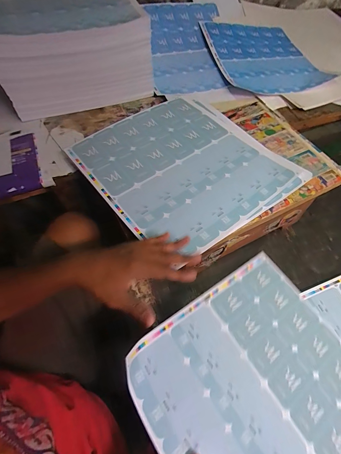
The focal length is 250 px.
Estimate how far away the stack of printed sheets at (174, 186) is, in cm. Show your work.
Edge pixels: (67, 150), (310, 176)
Real span: about 54.2 cm
Apparent span = sqrt((310 - 67)^2 + (176 - 150)^2) = 244 px
Distance = focal length * real span / apparent span = 250 * 54.2 / 244 = 55.5 cm
